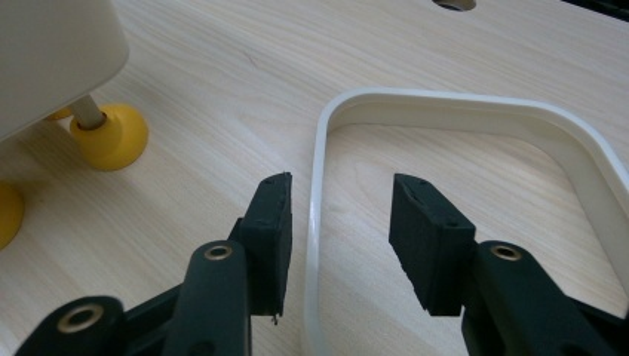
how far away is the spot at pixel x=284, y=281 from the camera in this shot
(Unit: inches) About 3.2 in.
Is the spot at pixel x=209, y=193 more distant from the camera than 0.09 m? yes
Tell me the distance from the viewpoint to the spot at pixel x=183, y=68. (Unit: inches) I'd estimate 10.0 in.
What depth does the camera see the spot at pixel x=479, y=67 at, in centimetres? About 27.7 cm from the camera.
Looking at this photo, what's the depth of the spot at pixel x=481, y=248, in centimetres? Looks like 6.9 cm.
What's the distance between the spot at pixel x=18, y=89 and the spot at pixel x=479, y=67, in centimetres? Somewhere around 30.4 cm.
